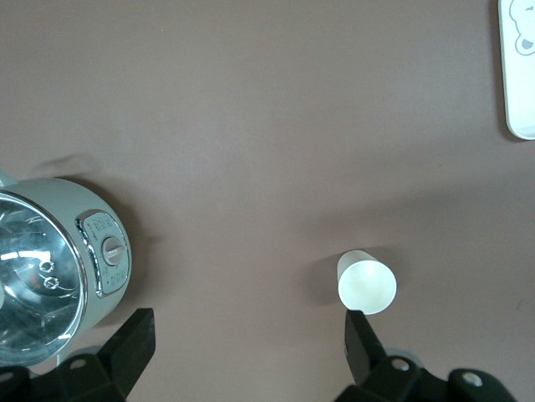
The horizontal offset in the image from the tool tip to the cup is 138 millimeters right.
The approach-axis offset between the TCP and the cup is 260 millimeters.
